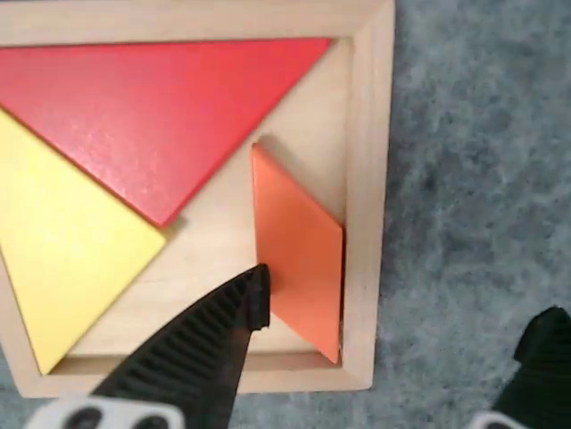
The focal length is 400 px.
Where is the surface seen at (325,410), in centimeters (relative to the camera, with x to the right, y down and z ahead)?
(1.2, 7.4, 15.2)

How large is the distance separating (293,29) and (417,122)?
0.140ft

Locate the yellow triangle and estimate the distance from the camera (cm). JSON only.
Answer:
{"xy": [62, 259], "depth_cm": 12.8}

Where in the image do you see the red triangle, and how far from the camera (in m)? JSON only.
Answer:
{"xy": [152, 98], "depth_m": 0.111}

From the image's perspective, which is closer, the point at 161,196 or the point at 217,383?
the point at 217,383

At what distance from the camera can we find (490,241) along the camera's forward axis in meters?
0.127

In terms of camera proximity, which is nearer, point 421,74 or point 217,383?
point 217,383

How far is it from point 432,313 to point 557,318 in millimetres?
43

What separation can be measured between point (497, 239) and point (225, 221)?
0.281ft

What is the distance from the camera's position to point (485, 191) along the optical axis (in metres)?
0.122

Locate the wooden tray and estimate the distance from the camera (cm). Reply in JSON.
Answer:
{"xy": [370, 134], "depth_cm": 11.6}

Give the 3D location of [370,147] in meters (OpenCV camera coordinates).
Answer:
(0.022, -0.019, 0.117)

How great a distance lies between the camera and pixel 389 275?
0.433 ft

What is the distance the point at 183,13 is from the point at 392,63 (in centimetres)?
5.7

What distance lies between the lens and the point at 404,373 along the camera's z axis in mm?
146

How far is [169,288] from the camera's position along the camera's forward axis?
5.25 inches

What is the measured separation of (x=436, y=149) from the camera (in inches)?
4.63

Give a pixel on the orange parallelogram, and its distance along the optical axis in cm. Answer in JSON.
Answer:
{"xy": [299, 250], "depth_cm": 12.6}

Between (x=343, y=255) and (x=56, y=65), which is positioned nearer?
(x=56, y=65)

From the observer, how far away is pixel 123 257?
12.8 centimetres

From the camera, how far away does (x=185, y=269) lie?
0.131m
